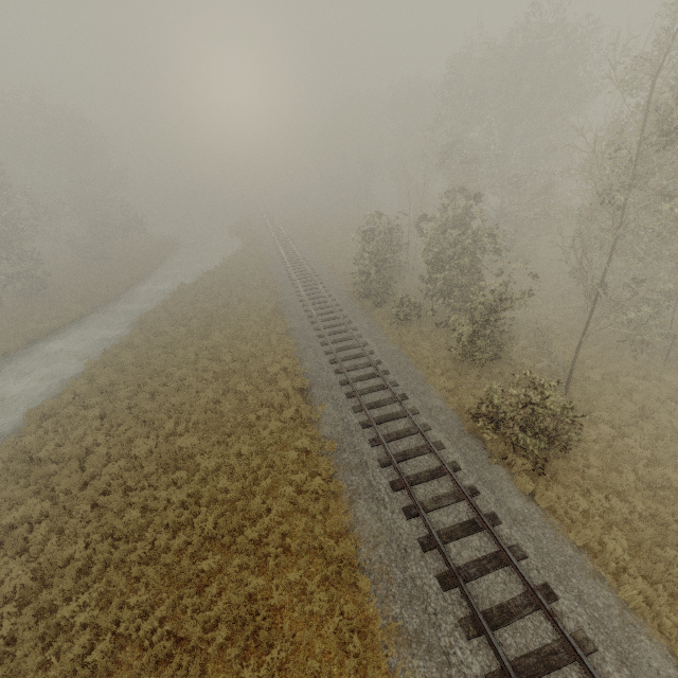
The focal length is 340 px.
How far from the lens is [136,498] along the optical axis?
12.0 m

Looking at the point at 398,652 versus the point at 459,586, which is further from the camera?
the point at 459,586

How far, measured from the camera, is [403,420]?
13719 millimetres

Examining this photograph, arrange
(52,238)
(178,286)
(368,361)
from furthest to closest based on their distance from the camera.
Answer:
(52,238)
(178,286)
(368,361)

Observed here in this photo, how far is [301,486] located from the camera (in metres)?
12.2

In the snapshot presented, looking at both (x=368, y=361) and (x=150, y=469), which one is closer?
(x=150, y=469)

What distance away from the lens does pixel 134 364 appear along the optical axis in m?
19.8

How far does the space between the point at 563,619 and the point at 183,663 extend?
881 cm

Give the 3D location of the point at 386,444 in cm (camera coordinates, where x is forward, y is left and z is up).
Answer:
(1240, -172, -386)

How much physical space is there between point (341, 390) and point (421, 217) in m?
11.8

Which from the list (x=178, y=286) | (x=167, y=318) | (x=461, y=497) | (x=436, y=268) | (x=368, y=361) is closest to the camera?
(x=461, y=497)

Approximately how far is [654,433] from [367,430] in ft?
35.3

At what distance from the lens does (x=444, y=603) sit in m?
8.23

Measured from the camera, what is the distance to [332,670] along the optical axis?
7.87 metres

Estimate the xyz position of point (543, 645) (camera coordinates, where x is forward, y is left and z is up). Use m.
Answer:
(7.37, -4.46, -6.67)

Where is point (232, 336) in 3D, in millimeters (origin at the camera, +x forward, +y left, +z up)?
(22578, 7091, 176)

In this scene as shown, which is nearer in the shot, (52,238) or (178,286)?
(178,286)

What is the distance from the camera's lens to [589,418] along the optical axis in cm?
1366

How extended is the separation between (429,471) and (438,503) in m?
1.17

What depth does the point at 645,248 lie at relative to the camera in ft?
51.2

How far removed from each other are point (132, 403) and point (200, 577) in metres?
10.2

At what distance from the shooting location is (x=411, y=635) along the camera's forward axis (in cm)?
789
